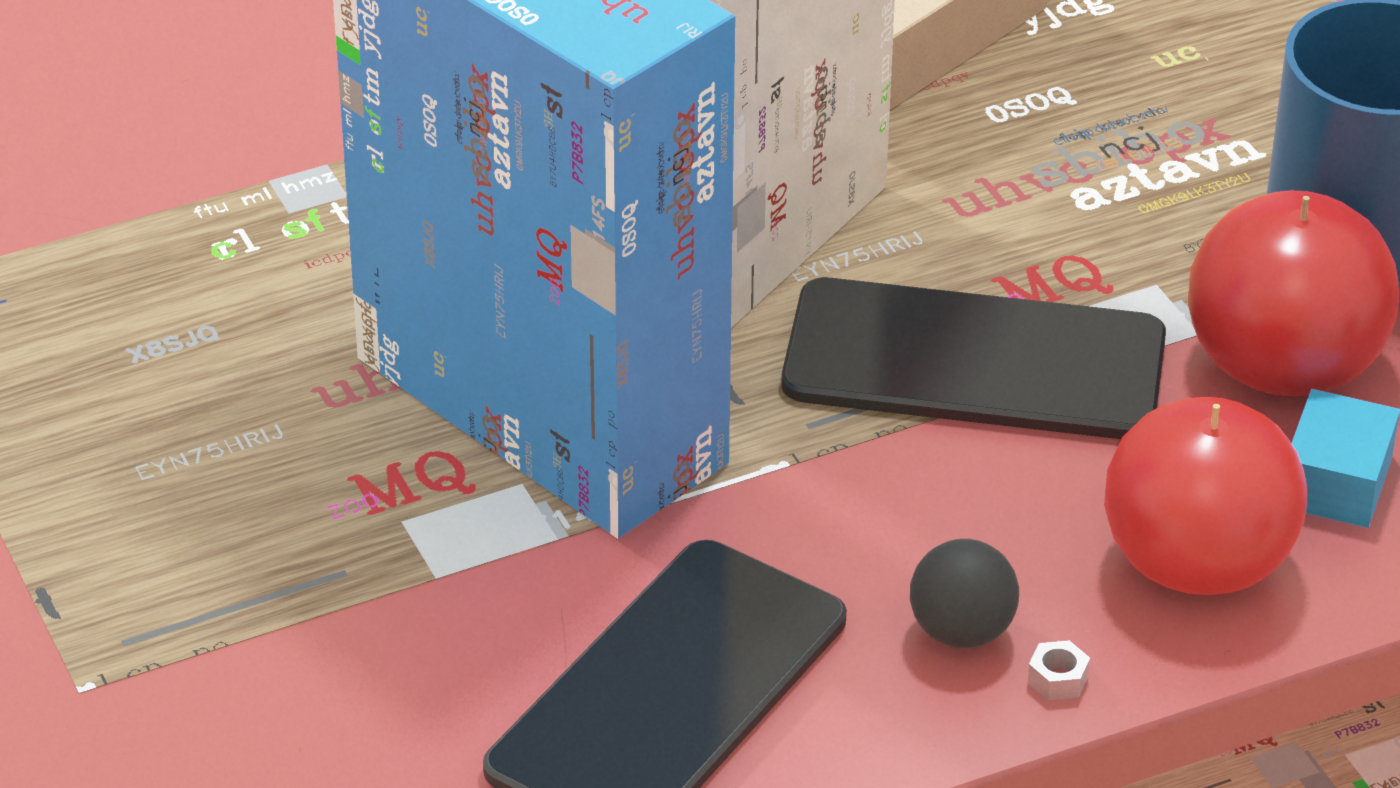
[request] What is the distance between the camera and the phone near (973, 357)? Give it in meters.
[reply] 1.6 m.
[request] So how far away from us is the box near (549, 231) in this picture? Give it in meters.
[reply] Estimated at 1.4 m.
[request] What's the depth to the ball near (964, 593)? Give it in meters.
[reply] The depth is 1.4 m.
[request] Find the distance between point (1281, 39) and the camera. Give it in meters.
[reply] Close to 1.7 m.
[request] Find the depth of the block near (1345, 455). Give it in meters.
[reply] The depth is 1.5 m.
[request] Give the depth of point (733, 69) relative to the camera. Give it in meters.
[reply] Roughly 1.4 m from the viewpoint.
[request] distance from camera to point (792, 226)? Give it in meters.
[reply] Close to 1.6 m.
[request] What's the depth to point (447, 77)? Give it in meters.
[reply] Maybe 1.4 m.
